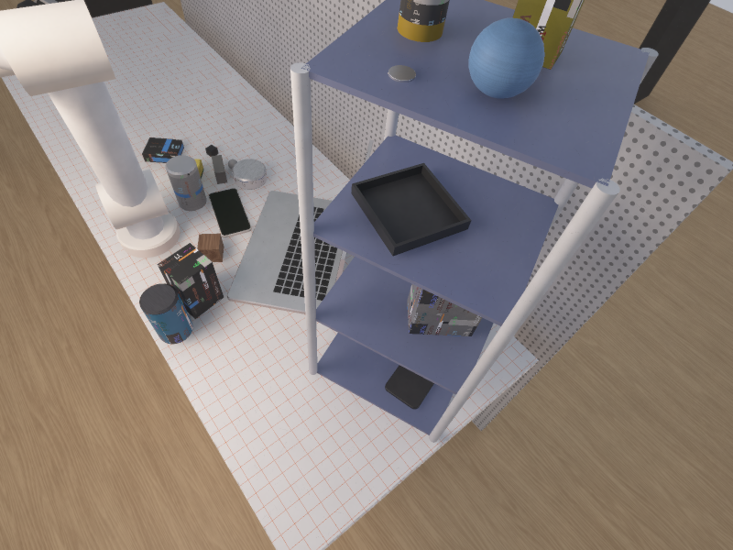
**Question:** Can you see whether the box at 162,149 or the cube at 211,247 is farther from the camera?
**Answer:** the box

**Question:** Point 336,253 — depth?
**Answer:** 103.4 centimeters

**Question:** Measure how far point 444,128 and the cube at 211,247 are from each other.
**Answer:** 74.4 centimeters

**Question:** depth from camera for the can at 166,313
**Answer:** 79.5 centimeters

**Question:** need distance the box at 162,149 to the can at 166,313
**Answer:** 56.9 centimeters

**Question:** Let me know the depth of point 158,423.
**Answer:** 137.8 centimeters

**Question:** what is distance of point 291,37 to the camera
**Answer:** 121.7 centimeters

